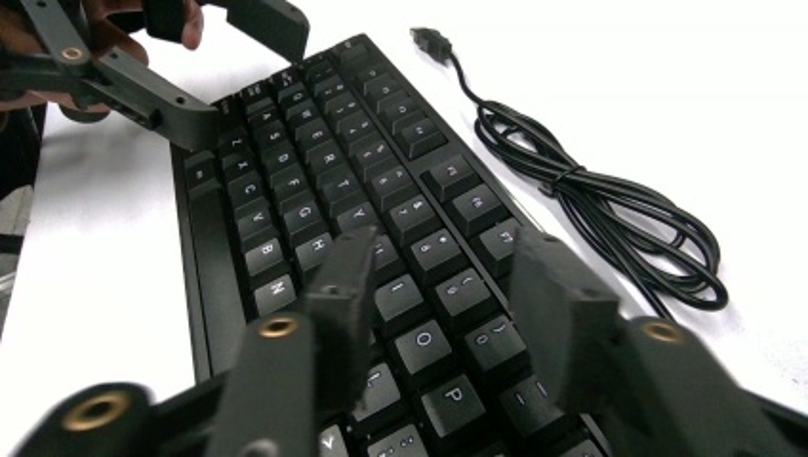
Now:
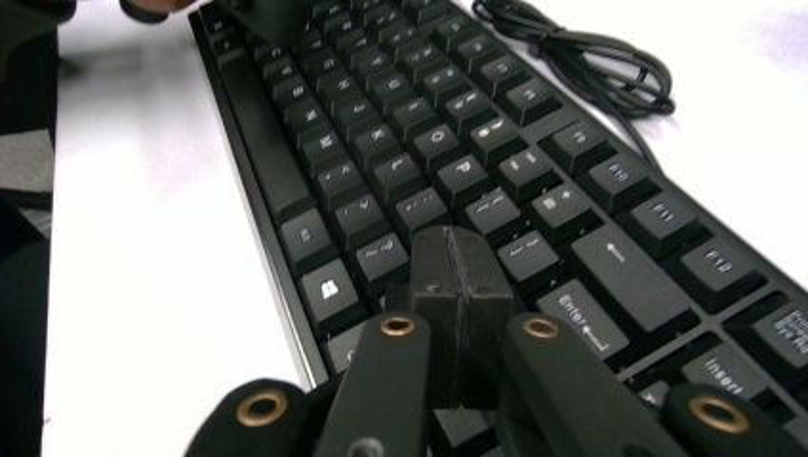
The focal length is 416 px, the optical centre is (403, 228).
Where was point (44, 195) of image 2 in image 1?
hidden
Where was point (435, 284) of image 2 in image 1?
on the gripper
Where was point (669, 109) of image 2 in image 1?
[721, 299]
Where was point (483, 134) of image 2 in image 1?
[481, 339]
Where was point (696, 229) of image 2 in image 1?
out of view
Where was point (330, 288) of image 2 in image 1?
out of view
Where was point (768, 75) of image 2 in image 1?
out of view
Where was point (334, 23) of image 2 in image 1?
[318, 151]
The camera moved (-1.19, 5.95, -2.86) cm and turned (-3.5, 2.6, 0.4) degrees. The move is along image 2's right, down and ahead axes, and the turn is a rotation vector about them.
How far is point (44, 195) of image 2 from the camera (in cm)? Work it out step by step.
In image 1: hidden, so can't triangulate
Estimated depth ~ 110.4 cm
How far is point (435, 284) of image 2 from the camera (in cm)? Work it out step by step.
In image 1: it moves with the camera, so can't triangulate
Estimated depth ~ 7.9 cm
